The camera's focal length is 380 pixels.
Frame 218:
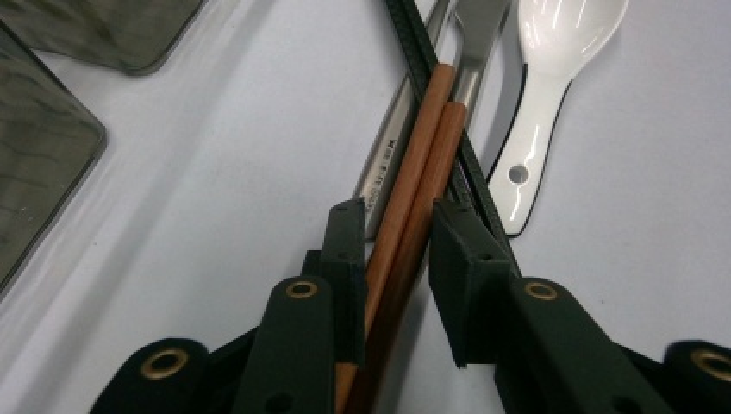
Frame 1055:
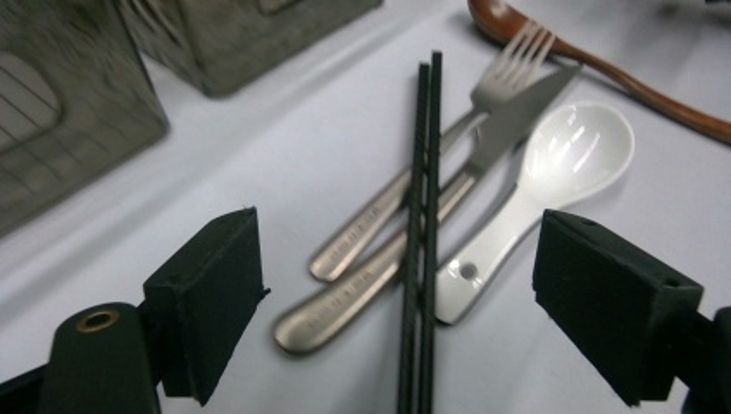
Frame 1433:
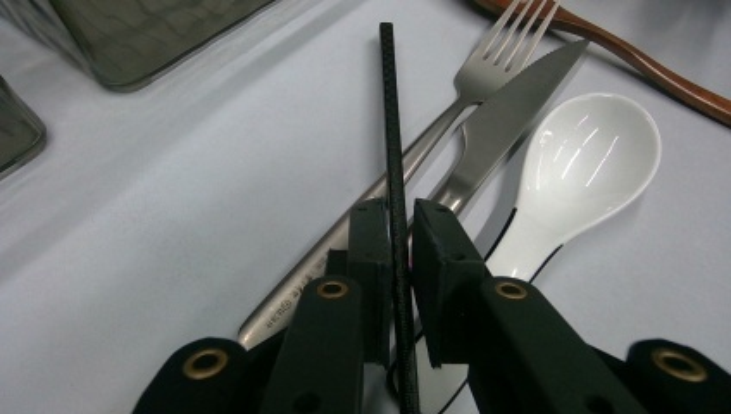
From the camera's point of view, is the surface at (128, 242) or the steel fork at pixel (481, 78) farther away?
the steel fork at pixel (481, 78)
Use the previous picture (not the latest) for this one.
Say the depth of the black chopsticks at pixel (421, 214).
15.3 cm
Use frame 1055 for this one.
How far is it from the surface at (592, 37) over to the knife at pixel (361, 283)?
25.6 cm
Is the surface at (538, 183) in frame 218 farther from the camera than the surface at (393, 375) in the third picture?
yes
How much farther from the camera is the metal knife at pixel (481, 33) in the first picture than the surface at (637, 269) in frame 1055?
9.4 cm
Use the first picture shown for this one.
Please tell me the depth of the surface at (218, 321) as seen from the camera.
11.4 cm
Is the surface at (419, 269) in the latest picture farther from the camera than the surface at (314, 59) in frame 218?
no
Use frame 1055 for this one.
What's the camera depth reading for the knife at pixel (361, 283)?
13.8 cm
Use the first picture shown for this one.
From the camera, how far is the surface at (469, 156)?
12.1 cm
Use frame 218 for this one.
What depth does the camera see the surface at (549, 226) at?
12.9 cm
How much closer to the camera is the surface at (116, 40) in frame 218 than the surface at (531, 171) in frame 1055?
3.0 cm
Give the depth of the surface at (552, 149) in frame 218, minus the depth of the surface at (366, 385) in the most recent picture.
5.7 cm
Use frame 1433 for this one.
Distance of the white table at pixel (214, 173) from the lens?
13.1 cm
